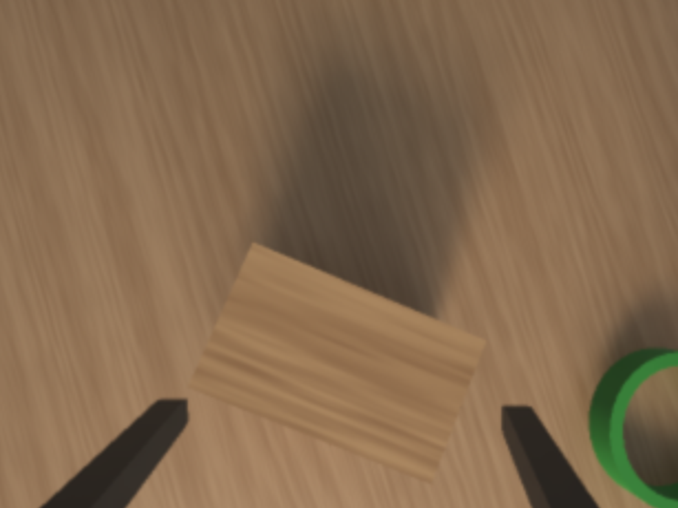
Say the depth of the block at (339, 363). Round it. Write numbers in words. Twenty-two centimetres
I want to know how far pixel (352, 226) is from the camera. Round it. Write numbers in words. Thirty-one centimetres
What depth would a depth sensor at the camera report for pixel (493, 58)? Round it. Write numbers in words. Thirty-two centimetres
Along the viewing direction, how far away is pixel (601, 54)? Round it. Write numbers in words. Thirty-three centimetres
Between the block at (339, 363) and pixel (601, 204), what's the distance? Round it. Write numbers in words. Twenty-one centimetres
What's the camera depth reading for pixel (601, 204)? Round it. Write numbers in words. Thirty-two centimetres
What is the depth value of pixel (548, 305)? Round it. Write numbers in words. Thirty-one centimetres
